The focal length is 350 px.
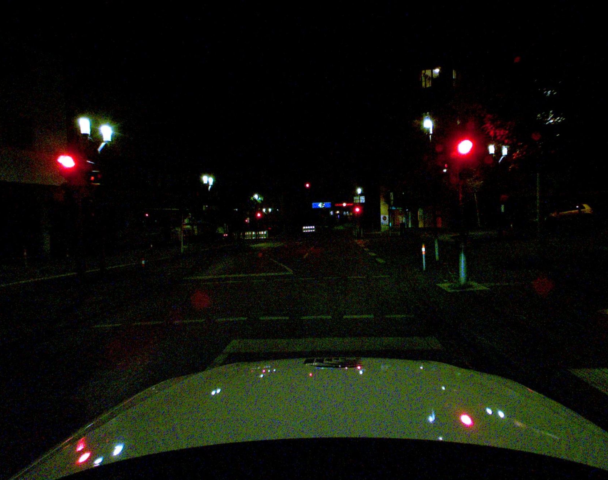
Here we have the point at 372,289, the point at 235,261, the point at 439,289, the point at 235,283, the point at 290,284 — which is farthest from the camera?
the point at 235,261

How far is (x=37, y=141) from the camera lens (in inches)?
675

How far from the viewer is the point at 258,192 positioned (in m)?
39.8

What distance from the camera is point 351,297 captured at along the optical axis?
7340 mm

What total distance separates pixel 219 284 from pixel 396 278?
4797 millimetres

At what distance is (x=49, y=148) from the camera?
697 inches

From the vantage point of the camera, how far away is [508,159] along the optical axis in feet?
18.2

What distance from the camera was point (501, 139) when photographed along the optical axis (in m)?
5.38

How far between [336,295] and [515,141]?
171 inches

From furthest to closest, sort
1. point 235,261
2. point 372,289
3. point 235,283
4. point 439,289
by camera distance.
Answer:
point 235,261 → point 235,283 → point 372,289 → point 439,289

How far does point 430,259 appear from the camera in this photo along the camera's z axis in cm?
1259

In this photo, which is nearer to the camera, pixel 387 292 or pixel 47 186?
pixel 387 292

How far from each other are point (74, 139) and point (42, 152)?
11886 millimetres

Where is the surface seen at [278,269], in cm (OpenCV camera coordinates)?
(-87, 102, 1261)

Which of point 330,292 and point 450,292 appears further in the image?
point 330,292

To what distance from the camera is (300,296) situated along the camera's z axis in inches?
299

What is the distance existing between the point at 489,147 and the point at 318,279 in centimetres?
539

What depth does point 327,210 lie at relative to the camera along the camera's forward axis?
63.2 metres

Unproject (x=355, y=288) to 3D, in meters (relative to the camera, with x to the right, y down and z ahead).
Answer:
(1.22, 1.13, 8.18)

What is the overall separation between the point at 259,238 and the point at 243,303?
36.2m

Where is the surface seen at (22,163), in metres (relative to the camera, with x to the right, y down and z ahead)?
(-12.47, -3.39, 16.47)

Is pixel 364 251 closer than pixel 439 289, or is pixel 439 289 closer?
pixel 439 289

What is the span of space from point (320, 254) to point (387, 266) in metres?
6.87
